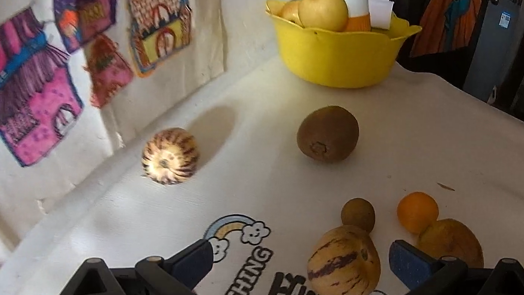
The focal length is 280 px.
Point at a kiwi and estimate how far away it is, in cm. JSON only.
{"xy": [327, 134], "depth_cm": 24.0}
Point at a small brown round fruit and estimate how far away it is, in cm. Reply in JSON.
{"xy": [357, 214], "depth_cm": 20.4}
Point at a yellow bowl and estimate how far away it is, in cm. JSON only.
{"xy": [336, 58], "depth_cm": 30.8}
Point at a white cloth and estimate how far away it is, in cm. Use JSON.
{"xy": [429, 140], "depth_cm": 30.7}
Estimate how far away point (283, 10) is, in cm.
33.6
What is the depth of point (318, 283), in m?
0.156
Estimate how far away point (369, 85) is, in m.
0.361
